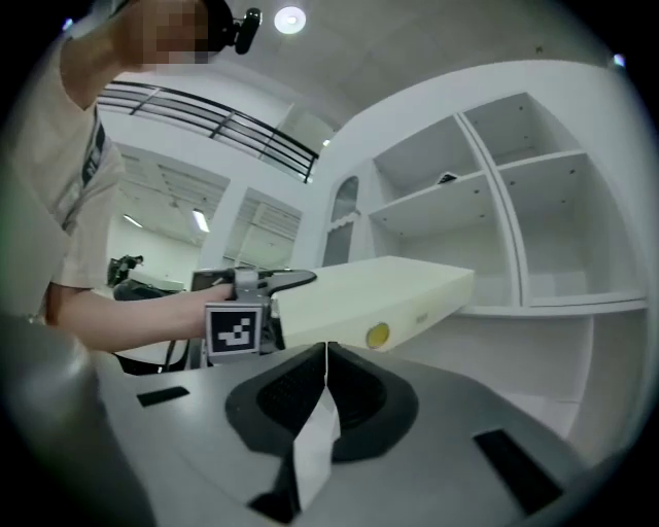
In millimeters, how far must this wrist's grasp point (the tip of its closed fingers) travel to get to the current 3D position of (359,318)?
50

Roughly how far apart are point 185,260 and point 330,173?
188.50 inches

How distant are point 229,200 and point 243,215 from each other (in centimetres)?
98.9

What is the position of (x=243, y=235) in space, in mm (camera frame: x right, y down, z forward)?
(-1768, -616, 2940)

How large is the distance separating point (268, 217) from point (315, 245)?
5.148 feet

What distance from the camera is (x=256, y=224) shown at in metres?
2.641

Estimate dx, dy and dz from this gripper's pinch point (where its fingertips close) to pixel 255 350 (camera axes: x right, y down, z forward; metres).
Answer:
(-0.067, 0.033, 0.030)

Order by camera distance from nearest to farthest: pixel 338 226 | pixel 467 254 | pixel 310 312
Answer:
1. pixel 310 312
2. pixel 467 254
3. pixel 338 226

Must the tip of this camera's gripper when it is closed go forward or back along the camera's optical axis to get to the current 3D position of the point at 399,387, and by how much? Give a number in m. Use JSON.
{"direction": "back", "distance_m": 0.054}

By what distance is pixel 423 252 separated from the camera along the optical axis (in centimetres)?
55.0

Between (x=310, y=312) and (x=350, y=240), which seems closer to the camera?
(x=310, y=312)

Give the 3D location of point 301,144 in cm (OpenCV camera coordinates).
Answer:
(-45.7, -196.4, 213.8)

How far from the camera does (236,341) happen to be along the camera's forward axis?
125 millimetres

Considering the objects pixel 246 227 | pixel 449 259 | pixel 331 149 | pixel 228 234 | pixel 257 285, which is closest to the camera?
pixel 257 285

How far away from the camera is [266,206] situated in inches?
85.01

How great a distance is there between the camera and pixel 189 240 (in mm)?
3525

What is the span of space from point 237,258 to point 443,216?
4.469 metres

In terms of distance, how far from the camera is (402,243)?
63.6 cm

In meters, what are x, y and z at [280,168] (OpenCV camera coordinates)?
(-0.744, -1.481, 2.095)

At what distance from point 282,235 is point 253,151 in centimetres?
153.0

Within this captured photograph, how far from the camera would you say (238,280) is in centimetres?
17.2

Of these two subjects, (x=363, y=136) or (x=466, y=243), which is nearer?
(x=466, y=243)

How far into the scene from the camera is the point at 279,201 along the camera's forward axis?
176.7 centimetres

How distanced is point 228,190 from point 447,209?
191.6 centimetres

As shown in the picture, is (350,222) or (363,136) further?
(363,136)

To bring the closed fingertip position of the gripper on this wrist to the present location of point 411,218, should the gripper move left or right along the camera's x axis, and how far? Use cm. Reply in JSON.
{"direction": "right", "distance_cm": 29.4}

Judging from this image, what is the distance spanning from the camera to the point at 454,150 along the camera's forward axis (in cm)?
42.7
